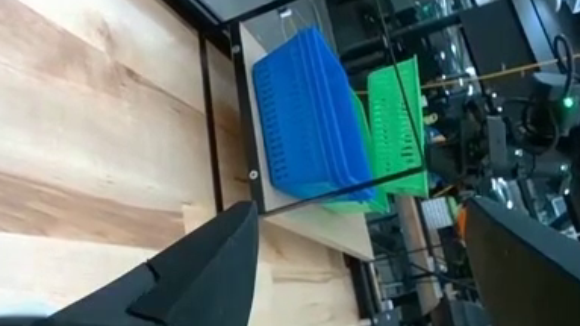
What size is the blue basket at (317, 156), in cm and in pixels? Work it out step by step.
Physical size ≈ 13.9 cm
Edge pixels: (287, 42), (324, 193)
Apparent size = √((324 - 287)² + (193 - 42)²) = 155 px
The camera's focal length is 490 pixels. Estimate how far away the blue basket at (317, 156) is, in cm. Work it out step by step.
Depth = focal length · physical size / apparent size = 490 · 13.9 / 155 = 43.9 cm
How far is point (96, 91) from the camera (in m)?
0.316
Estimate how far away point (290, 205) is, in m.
0.402
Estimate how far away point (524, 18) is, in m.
4.320
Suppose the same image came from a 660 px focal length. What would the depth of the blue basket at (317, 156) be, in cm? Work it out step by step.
Depth = focal length · physical size / apparent size = 660 · 13.9 / 155 = 59.2 cm
